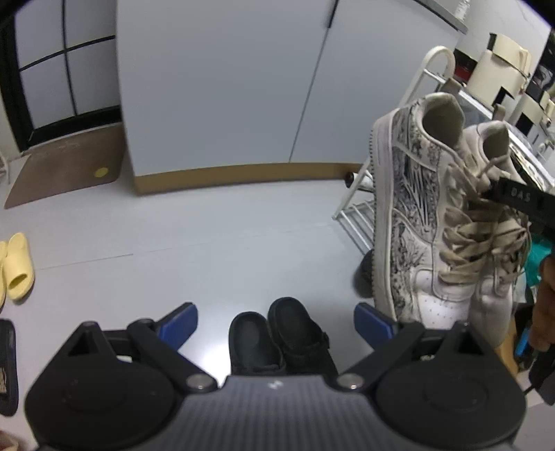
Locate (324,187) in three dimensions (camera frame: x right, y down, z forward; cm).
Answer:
(18.1, -21.1, 92.2)

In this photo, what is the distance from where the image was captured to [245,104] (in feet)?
1.937

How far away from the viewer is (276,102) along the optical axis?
0.611 metres

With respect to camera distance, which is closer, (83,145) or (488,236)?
(488,236)

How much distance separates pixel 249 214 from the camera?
0.776 meters

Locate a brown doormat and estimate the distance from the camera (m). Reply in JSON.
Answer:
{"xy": [66, 170], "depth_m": 0.733}

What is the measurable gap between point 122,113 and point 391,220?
62.7 cm

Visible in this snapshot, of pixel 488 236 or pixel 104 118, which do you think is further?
pixel 104 118

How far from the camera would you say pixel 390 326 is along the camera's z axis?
10.2 centimetres

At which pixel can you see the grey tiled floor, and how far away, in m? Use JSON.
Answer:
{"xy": [215, 250], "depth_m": 0.678}

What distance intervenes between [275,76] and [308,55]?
10.4cm

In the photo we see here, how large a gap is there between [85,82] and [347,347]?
1.371 meters

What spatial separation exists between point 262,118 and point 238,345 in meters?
0.577

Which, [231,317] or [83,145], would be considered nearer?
[231,317]

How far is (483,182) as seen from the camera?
0.161 meters

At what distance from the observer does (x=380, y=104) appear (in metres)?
0.689

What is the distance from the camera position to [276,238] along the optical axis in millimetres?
742

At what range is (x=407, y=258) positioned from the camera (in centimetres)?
21.0

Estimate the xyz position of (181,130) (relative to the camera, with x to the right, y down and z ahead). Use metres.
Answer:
(-0.247, -0.298, 0.594)
